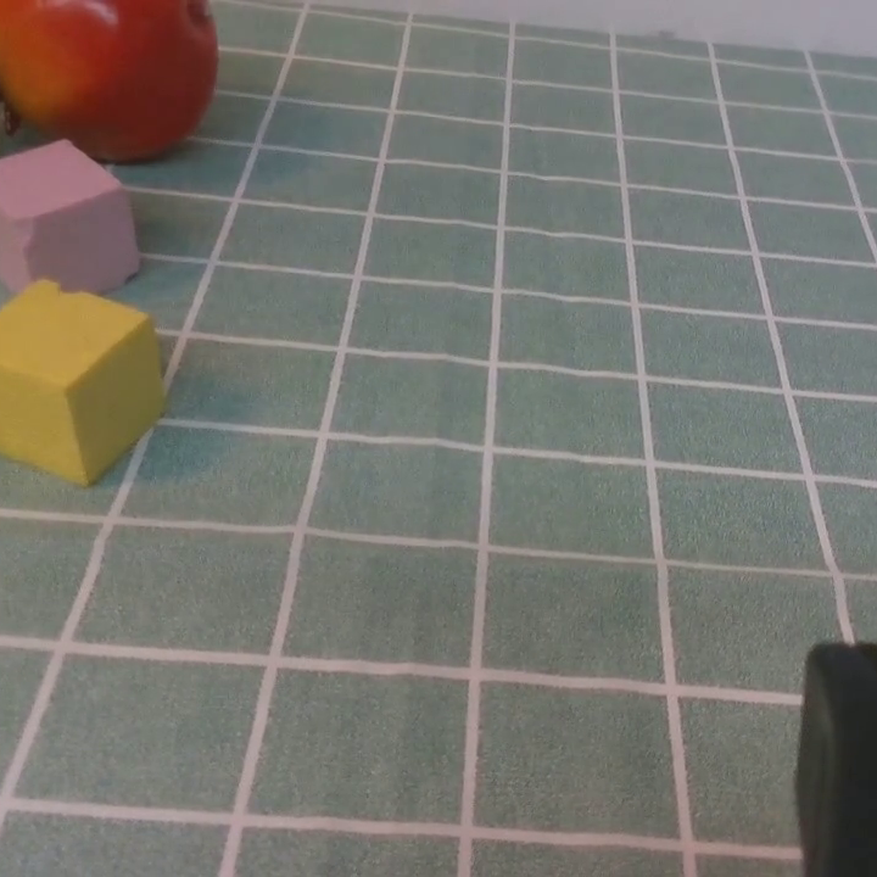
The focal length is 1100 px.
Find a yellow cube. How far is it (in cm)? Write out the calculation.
Position in the image: (61, 357)
Opposite edges: (27, 464), (91, 295)
Apparent size = √((91 − 27)² + (464 − 295)²) = 181 px
Actual size ≈ 4.8 cm
Distance from the camera = focal length × actual size ÷ apparent size = 1100 × 4.8 ÷ 181 = 29.2 cm
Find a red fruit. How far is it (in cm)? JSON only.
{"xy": [99, 65], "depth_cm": 36.6}
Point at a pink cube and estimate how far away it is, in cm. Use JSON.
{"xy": [50, 211], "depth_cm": 32.6}
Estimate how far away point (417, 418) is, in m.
0.329
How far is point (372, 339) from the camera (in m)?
0.353
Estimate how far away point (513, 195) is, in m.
0.426
